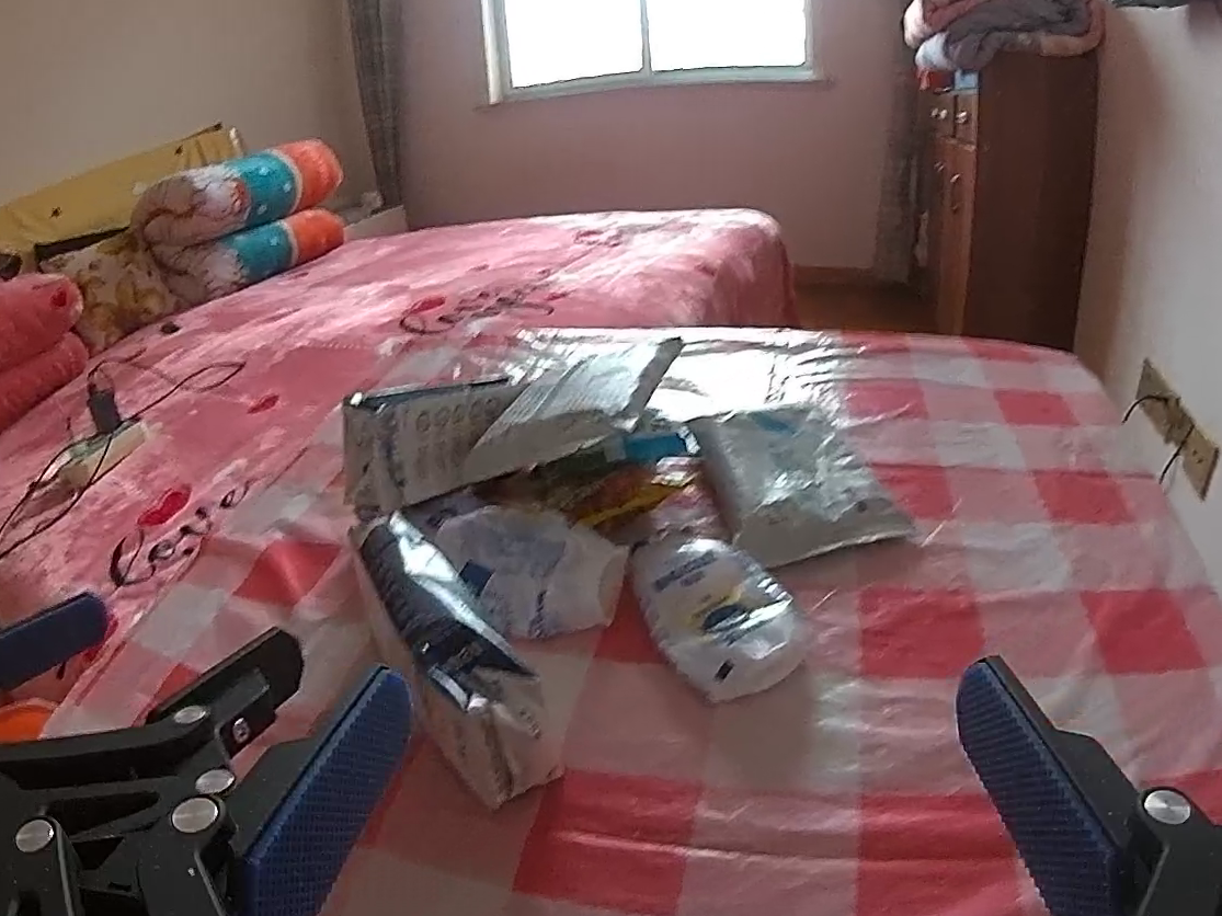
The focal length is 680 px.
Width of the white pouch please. 5.9 centimeters
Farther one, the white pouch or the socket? The socket
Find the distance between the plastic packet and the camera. 34.6 centimeters
